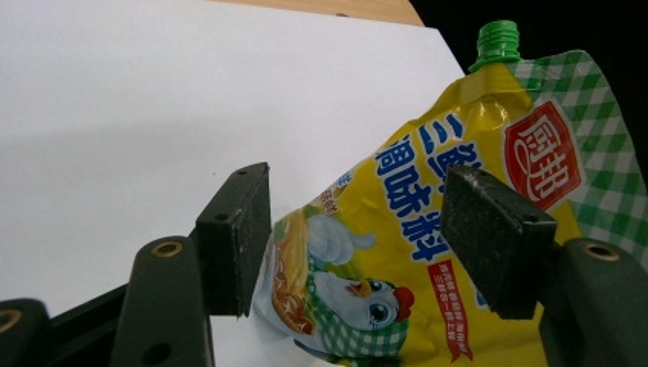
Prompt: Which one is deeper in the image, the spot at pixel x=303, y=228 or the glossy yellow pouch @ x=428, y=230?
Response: The spot at pixel x=303, y=228 is more distant.

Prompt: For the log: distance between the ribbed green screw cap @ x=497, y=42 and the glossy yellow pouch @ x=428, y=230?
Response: Best guess: 8.8 cm.

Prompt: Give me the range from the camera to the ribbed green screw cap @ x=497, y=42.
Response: Around 14.2 cm.

